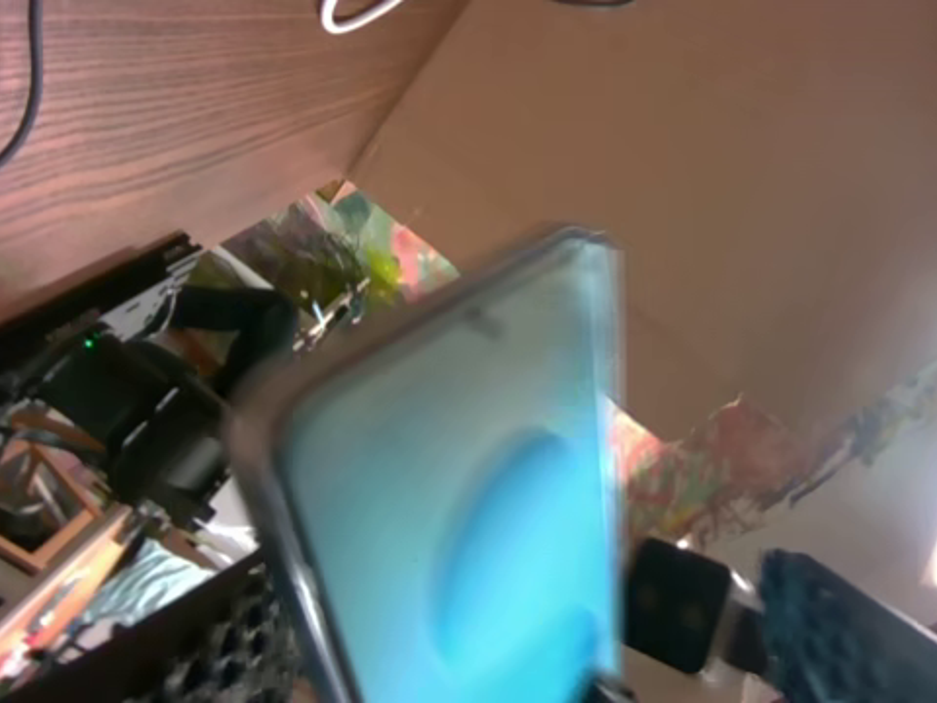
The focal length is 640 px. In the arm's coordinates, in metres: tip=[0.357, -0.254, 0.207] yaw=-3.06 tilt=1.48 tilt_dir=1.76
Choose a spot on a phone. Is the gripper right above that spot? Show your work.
Phone: pixel (461, 596)
Spot straight below the gripper: (431, 500)
Error right in the picture ~ -0.015 m (measured in the arm's xy plane; from this camera angle, the point appears right of the landing spot)
Error up in the picture ~ -0.008 m
Picture right, in the arm's axes = (cos(yaw), sin(yaw)) = (cos(-3.06), sin(-3.06)) = (-0.997, -0.082)
Picture up, in the arm's axes = (-sin(yaw), cos(yaw)) = (0.082, -0.997)
Move = error right * picture right + error up * picture up = -0.015 * (-0.997, -0.082) + (-0.008) * (0.082, -0.997) = (0.014, 0.009) m
New position = tip + move = (0.357, -0.254) + (0.014, 0.009) = (0.371, -0.245) m
Distance to move = sqrt(0.014**2 + 0.009**2) = 0.017 m
Lined up (within 0.02 m)? 0.017 < 0.02, so yes
